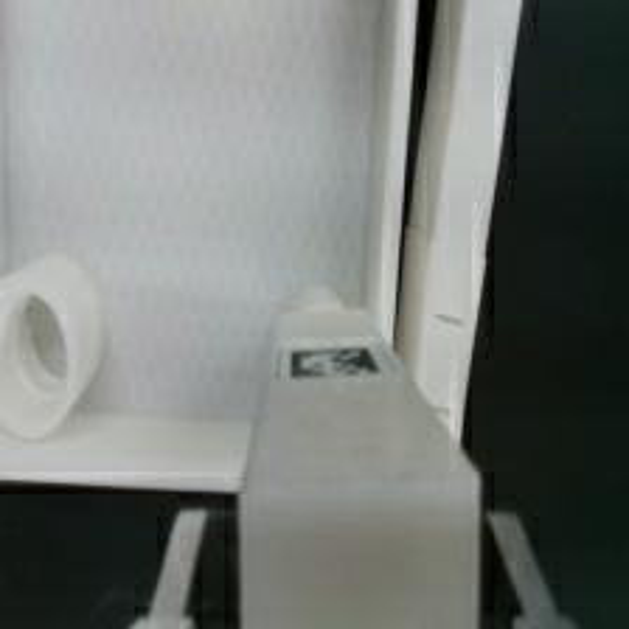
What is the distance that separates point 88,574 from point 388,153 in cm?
15.8

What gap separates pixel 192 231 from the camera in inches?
6.88

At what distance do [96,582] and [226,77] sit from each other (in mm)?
131

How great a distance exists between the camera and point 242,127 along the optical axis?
17.2 centimetres

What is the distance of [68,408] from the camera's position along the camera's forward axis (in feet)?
0.528

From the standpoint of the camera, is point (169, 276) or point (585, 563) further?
point (585, 563)

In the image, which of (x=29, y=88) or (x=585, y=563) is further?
(x=585, y=563)

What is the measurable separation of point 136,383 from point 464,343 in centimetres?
12.9

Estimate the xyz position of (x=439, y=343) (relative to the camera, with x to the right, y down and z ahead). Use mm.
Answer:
(44, 7, 163)

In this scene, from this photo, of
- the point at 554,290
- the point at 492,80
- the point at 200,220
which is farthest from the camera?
the point at 554,290

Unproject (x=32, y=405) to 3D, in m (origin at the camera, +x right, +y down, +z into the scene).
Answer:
(-0.106, 0.020, 0.165)

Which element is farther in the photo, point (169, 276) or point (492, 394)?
point (492, 394)

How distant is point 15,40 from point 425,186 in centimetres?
15.0

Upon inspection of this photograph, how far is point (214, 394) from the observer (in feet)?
0.603

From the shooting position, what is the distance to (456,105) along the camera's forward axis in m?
0.153

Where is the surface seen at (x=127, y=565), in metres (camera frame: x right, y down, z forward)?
(-0.082, 0.062, 0.190)

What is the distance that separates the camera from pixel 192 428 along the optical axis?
0.183 metres

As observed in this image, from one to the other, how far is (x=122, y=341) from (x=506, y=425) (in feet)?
0.545

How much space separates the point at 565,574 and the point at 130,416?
205 millimetres

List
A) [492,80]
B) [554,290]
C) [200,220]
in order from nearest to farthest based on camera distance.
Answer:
[492,80] < [200,220] < [554,290]

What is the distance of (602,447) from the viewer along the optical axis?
208 mm

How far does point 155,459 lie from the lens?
16.9 cm

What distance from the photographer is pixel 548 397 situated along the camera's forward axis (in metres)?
0.202
